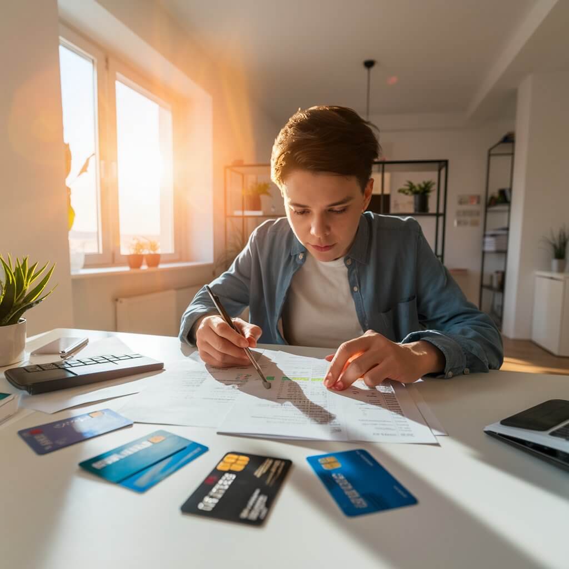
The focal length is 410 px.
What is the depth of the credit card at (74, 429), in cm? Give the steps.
Edge pixels: (27, 444), (127, 419)
True size parallel to the image plane ≈ 13.5 cm
Size in the image = √((127 - 27)² + (444 - 419)²) = 103 px
Distance from the camera = focal length × true size / size in the image = 410 × 13.5 / 103 = 53.7 cm
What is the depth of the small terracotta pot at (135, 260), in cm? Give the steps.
Edge pixels: (127, 261), (143, 261)
True size parallel to the image plane ≈ 10.2 cm
Size in the image = 143 - 127 = 16 px
Distance from the camera = focal length × true size / size in the image = 410 × 10.2 / 16 = 261.4 cm
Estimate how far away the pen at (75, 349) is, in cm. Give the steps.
Edge pixels: (60, 358), (88, 340)
True size parallel to the image plane ≈ 7.3 cm
Size in the image = √((88 - 60)² + (358 - 340)²) = 33 px
Distance from the camera = focal length × true size / size in the image = 410 × 7.3 / 33 = 90.7 cm
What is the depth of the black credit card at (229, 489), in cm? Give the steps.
Edge pixels: (181, 511), (291, 462)
True size parallel to the image plane ≈ 11.9 cm
Size in the image = √((291 - 181)² + (511 - 462)²) = 120 px
Distance from the camera = focal length × true size / size in the image = 410 × 11.9 / 120 = 40.7 cm
